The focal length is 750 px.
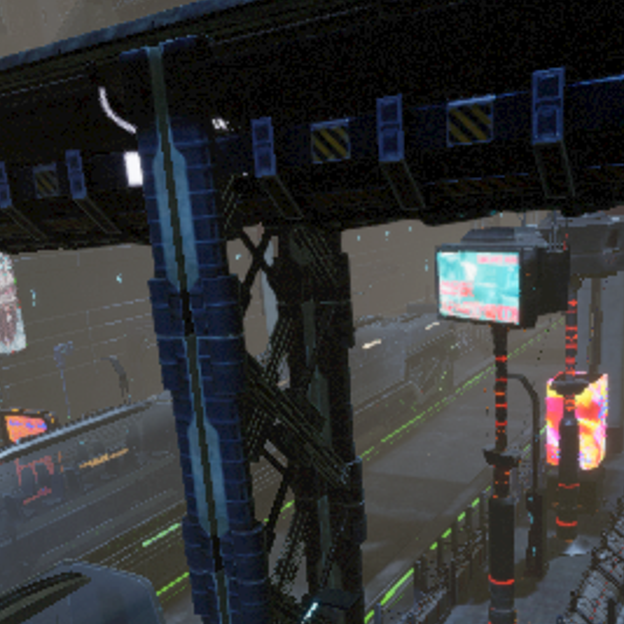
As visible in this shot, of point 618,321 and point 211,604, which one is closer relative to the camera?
point 211,604

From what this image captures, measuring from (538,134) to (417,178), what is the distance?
1.20 m

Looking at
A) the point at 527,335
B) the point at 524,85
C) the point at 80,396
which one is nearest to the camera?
the point at 524,85

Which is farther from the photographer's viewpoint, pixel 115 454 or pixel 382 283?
pixel 382 283

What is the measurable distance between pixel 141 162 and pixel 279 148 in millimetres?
1828

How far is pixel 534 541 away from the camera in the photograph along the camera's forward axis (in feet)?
65.0

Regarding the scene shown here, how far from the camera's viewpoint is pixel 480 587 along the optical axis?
19634 millimetres

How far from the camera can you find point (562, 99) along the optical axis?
6.12 m

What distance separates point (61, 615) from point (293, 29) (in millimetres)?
15998

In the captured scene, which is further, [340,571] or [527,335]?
[527,335]

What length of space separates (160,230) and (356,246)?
6119 centimetres

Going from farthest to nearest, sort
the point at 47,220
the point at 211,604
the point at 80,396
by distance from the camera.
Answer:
the point at 80,396
the point at 47,220
the point at 211,604

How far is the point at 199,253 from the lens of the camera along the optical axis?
8270mm

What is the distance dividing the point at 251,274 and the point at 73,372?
3427 cm

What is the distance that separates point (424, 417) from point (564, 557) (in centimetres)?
1891

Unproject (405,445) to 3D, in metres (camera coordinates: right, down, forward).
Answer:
(4.53, 6.63, 35.91)

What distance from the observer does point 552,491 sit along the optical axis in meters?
24.3

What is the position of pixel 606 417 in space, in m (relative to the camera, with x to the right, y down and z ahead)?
(11.41, 4.24, 29.05)

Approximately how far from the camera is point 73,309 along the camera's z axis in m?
41.0

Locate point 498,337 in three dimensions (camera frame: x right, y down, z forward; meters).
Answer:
(3.79, 0.62, 15.44)

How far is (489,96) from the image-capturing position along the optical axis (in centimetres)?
653

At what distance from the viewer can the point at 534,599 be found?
61.8 ft

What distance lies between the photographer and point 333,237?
1042cm
